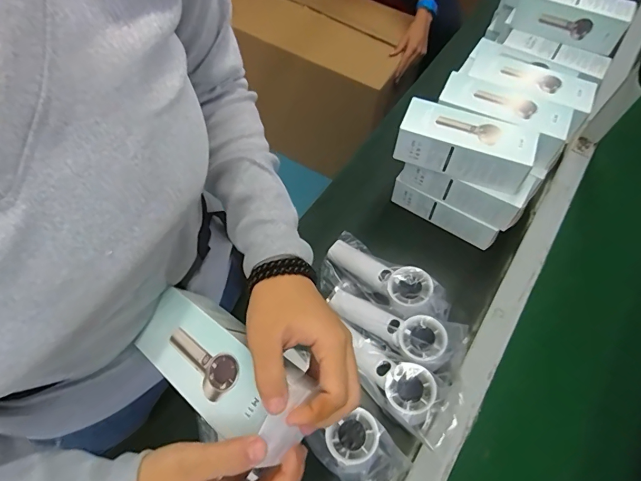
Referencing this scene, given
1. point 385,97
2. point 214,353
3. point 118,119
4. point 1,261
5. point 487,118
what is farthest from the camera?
point 385,97

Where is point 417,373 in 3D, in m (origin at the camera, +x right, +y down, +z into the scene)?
(0.114, 0.156, 0.490)

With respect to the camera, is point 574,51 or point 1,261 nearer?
point 1,261

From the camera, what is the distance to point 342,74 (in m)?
1.245

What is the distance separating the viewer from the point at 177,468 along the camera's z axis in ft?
0.861

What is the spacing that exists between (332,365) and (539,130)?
1.352 ft

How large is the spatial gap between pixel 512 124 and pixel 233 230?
381mm

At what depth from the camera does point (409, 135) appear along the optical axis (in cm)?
51.5

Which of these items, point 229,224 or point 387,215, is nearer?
point 229,224

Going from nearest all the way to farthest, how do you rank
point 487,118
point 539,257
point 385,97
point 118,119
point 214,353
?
point 118,119 < point 214,353 < point 487,118 < point 539,257 < point 385,97

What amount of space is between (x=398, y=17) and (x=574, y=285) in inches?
38.19

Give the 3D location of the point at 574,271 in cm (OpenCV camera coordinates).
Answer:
(46.2, 5.6, 75.0)

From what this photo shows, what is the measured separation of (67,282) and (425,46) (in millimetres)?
1233

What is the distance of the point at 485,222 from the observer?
58.4 cm

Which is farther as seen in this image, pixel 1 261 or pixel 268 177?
pixel 268 177

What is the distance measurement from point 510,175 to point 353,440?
360 millimetres

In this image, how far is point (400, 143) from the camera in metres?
0.530

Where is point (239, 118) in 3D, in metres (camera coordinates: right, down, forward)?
(-0.073, -0.110, 0.373)

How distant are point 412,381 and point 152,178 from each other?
0.373m

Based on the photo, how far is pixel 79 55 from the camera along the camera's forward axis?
184 millimetres

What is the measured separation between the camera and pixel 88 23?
0.607 feet

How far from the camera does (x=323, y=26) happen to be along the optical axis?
1.284 meters

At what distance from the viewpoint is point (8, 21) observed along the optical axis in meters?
0.159
